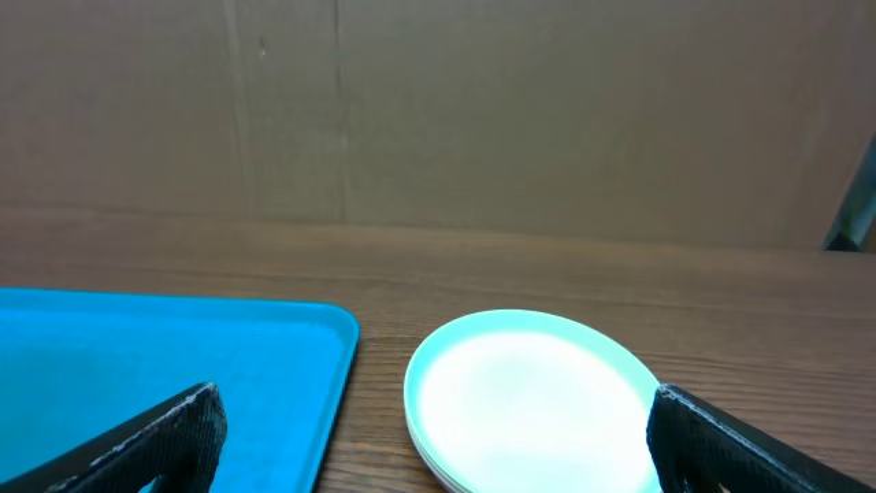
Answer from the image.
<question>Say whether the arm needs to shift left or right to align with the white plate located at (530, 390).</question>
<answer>right</answer>
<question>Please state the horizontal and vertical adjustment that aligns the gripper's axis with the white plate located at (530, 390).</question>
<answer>7.1 centimeters to the right / 16.6 centimeters down</answer>
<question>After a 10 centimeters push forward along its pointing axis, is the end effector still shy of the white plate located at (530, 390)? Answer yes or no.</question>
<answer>yes</answer>
